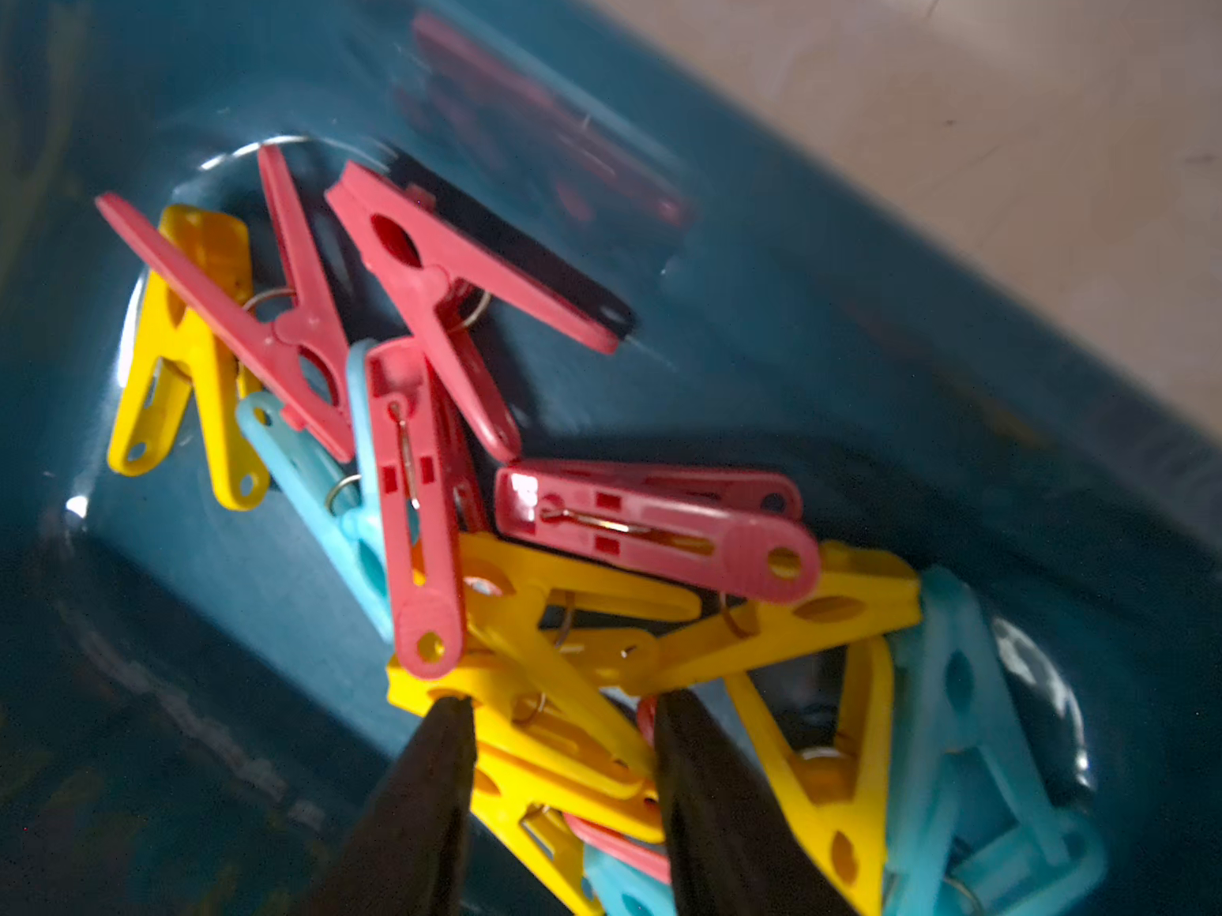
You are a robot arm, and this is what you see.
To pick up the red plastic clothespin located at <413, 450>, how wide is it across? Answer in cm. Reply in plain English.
In reality, the red plastic clothespin located at <413, 450> is 1.4 cm wide.

